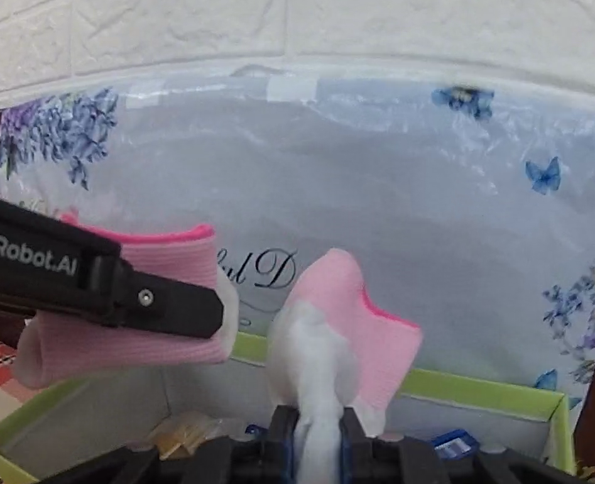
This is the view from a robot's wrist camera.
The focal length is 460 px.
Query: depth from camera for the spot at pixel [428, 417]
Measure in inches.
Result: 9.9 inches
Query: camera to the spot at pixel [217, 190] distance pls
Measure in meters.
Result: 0.285 meters
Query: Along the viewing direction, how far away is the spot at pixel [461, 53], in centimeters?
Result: 23.2 centimeters
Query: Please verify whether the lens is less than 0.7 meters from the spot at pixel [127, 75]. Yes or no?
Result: Yes
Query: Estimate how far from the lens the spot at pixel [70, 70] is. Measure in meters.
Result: 0.340 meters
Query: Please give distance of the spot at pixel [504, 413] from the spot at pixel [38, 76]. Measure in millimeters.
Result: 449 millimeters
